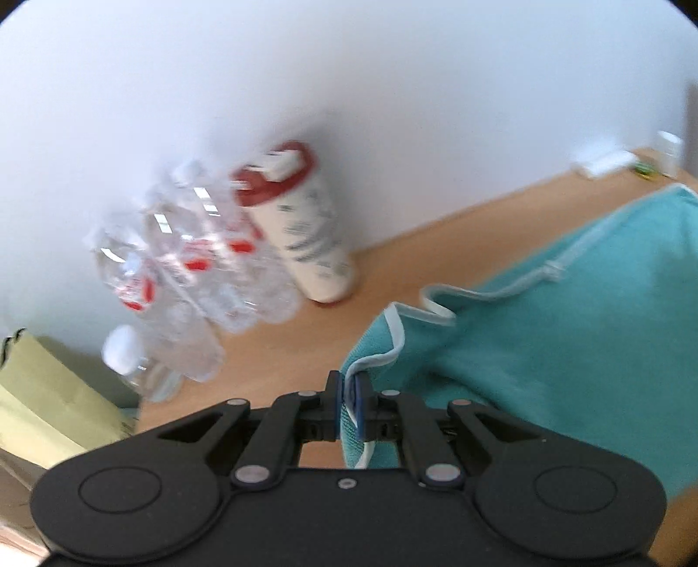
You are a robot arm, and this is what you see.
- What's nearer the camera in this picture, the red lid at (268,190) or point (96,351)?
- the red lid at (268,190)
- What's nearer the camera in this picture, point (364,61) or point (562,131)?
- point (364,61)
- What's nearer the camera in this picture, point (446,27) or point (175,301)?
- point (446,27)
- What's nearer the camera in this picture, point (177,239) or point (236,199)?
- point (236,199)
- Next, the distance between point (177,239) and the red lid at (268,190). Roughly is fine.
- approximately 149 mm
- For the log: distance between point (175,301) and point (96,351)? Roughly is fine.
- approximately 299 mm
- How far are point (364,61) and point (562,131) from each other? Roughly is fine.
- approximately 300 mm
